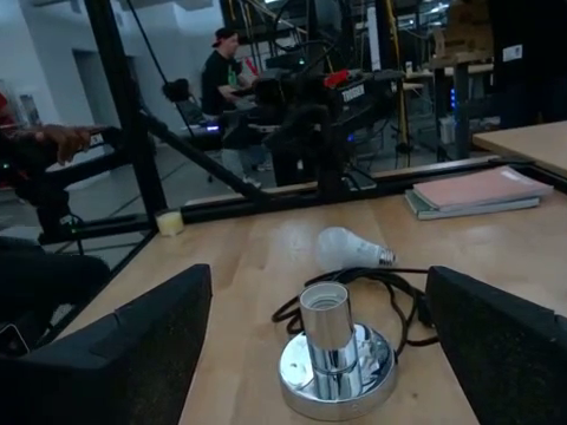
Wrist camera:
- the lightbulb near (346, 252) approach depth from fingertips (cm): 33
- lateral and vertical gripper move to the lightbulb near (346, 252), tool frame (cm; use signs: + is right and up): (+7, -15)
